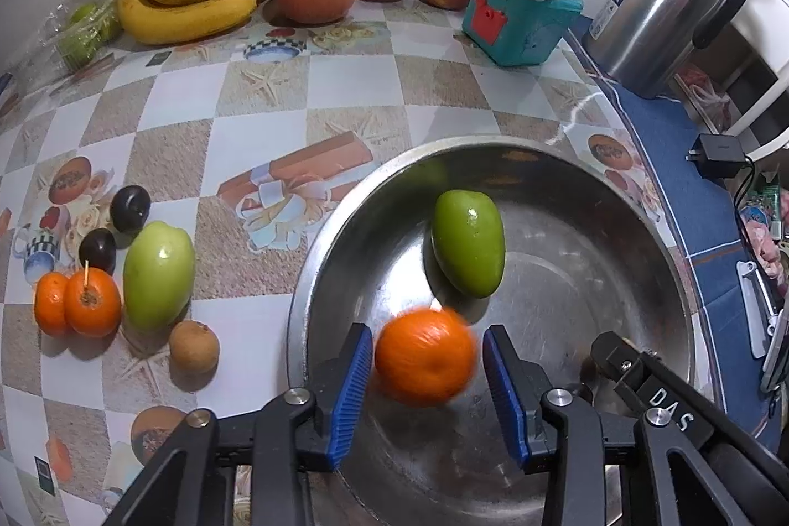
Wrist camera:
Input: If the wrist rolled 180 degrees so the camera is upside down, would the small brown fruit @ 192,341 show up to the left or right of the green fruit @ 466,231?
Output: right
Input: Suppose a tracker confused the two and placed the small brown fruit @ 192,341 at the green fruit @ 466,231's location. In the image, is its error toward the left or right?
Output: right
